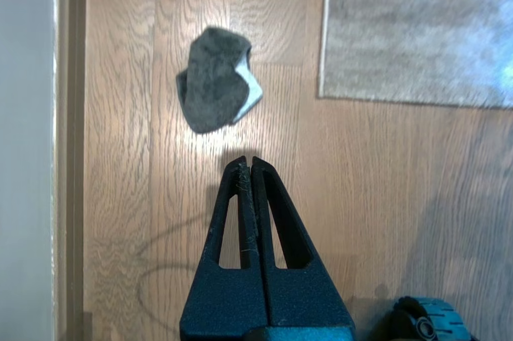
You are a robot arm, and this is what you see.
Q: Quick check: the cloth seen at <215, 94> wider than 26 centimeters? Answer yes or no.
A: no
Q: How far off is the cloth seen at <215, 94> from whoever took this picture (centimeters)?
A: about 53.3 centimeters
